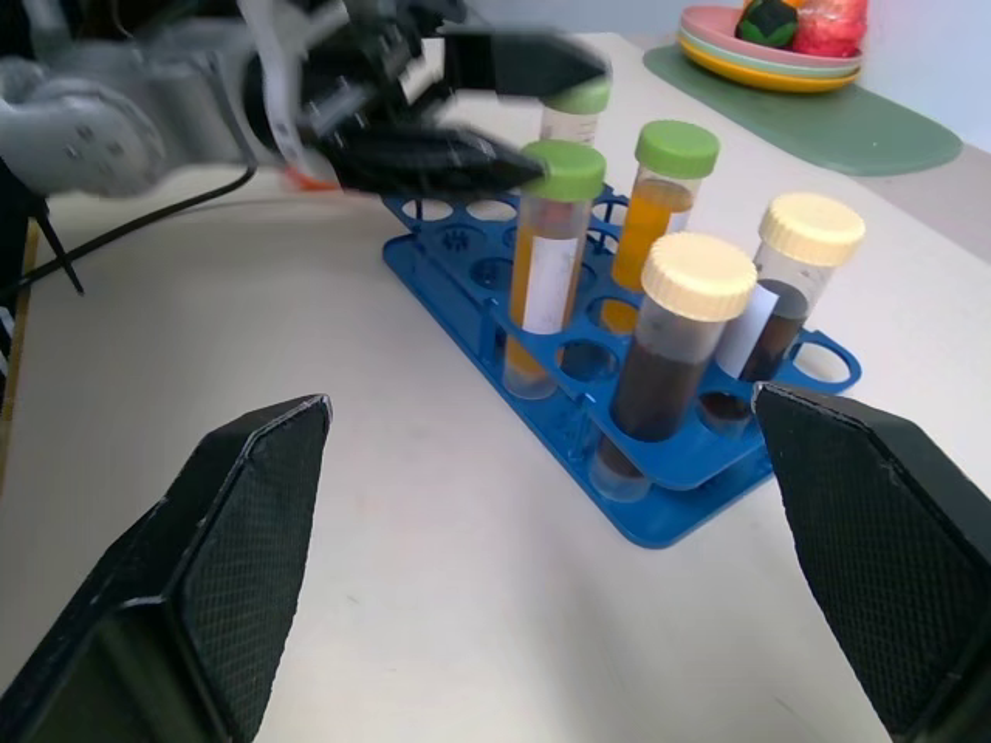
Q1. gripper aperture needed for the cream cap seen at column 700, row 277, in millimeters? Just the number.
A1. 32

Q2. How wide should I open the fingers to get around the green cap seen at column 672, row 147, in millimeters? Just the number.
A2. 32

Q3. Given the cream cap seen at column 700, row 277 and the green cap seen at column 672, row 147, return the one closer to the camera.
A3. cream cap

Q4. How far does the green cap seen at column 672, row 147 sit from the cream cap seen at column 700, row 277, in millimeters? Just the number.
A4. 94

